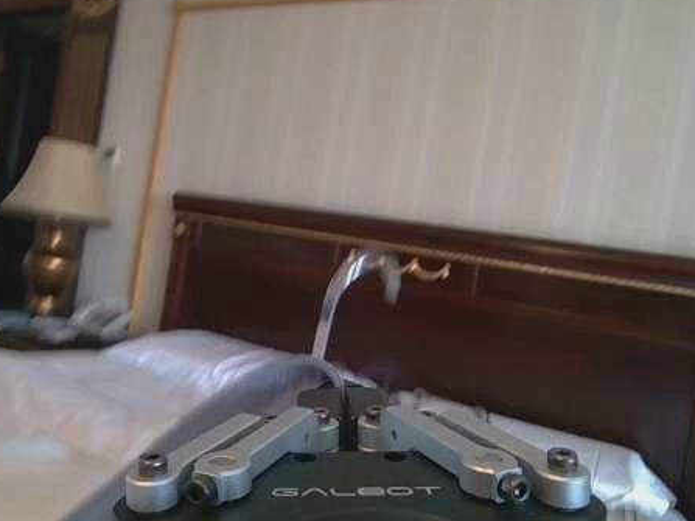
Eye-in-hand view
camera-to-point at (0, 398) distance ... 137 cm
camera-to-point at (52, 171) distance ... 238 cm
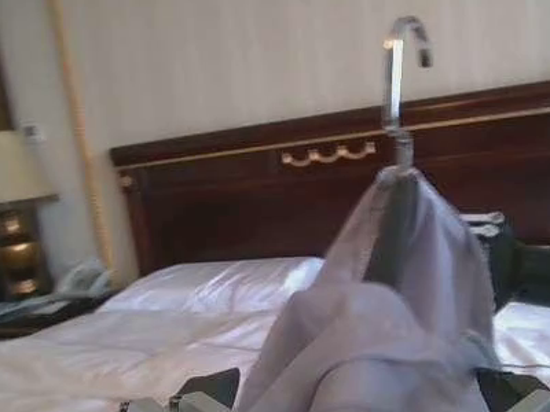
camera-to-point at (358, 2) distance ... 194 cm
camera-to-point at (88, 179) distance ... 258 cm
